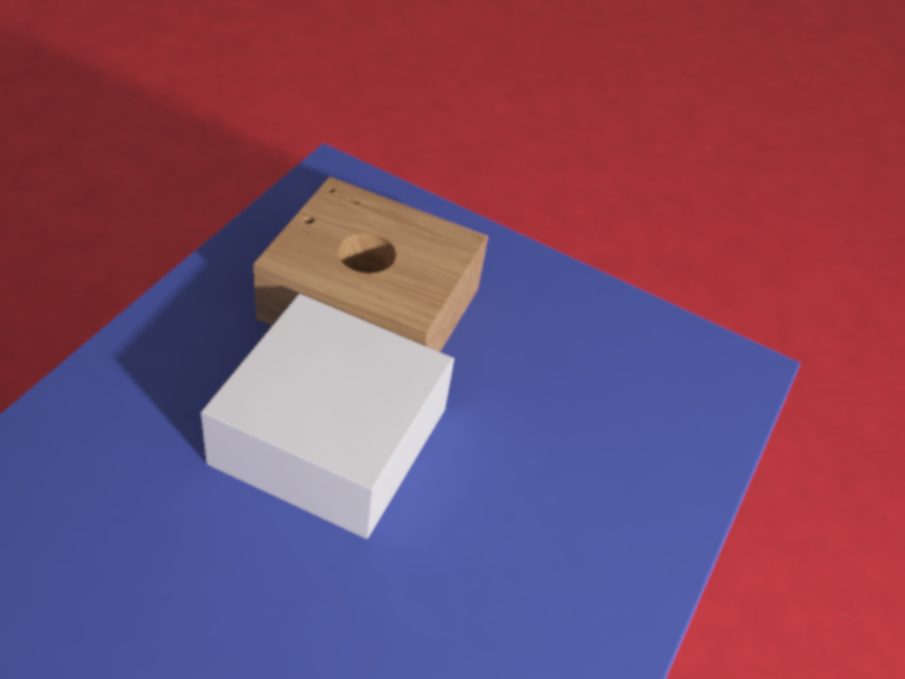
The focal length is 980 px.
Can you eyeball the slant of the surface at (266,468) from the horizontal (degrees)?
90
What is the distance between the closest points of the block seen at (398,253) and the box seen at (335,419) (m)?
0.01
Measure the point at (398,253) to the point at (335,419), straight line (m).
0.19
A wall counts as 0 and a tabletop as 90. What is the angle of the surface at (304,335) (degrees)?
90
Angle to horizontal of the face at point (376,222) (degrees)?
0
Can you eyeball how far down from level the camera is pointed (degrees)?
47
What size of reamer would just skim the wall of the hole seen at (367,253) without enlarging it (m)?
0.05
